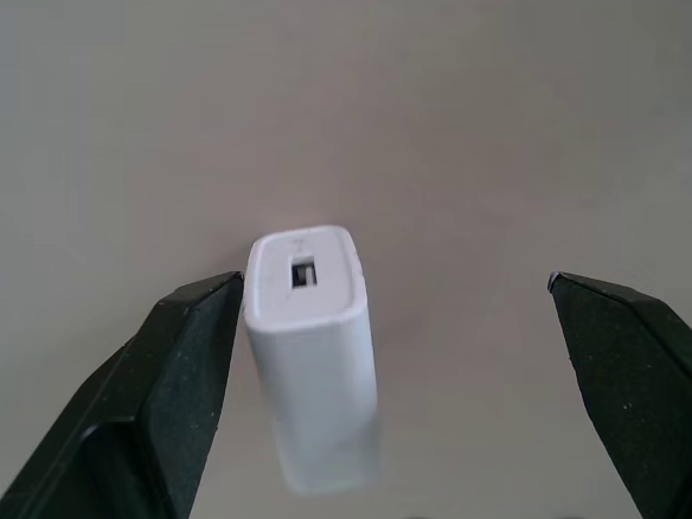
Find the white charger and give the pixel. (311, 345)
